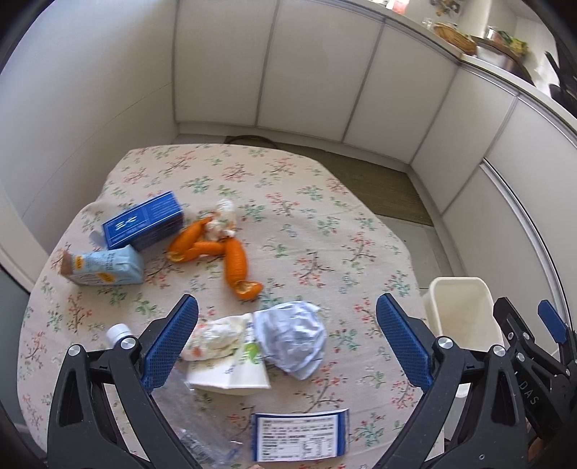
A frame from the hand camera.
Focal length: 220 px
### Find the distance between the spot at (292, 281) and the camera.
28.5 centimetres.

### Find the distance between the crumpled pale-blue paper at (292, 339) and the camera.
18.2 centimetres.

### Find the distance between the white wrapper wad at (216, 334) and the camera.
17.6 centimetres.

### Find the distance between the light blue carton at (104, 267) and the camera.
18.7 centimetres.

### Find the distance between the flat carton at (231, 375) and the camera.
16.0 centimetres.

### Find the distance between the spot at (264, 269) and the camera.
28.9 centimetres.

